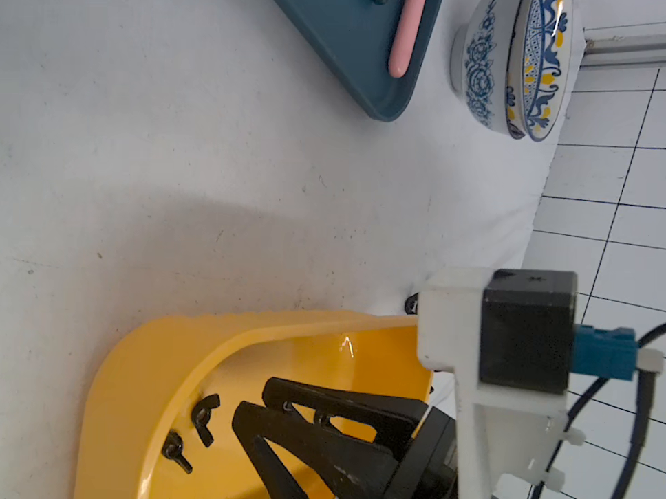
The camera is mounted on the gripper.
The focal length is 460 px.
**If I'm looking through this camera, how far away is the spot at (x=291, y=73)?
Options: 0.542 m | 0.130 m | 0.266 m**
0.266 m

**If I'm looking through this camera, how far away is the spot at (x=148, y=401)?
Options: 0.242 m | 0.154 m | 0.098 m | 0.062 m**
0.154 m

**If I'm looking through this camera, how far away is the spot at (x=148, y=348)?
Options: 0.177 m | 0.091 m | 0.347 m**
0.177 m

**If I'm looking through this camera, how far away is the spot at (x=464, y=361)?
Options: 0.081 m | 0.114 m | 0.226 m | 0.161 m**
0.161 m

